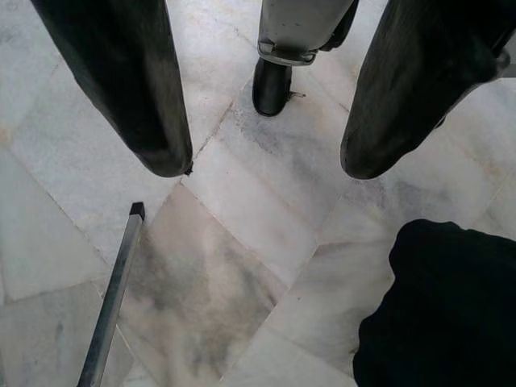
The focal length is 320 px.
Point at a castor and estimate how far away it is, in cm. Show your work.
Location: (269, 85)
Opposite edges: (252, 87), (289, 87)
Apparent span = 289 - 252 = 37 px
True span ~ 6.8 cm
Depth = focal length * true span / apparent span = 320 * 6.8 / 37 = 58.8 cm
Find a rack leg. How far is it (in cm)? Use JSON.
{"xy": [109, 314], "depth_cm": 43.9}
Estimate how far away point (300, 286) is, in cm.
65.4
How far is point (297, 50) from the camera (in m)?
0.366
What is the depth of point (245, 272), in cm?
65.1
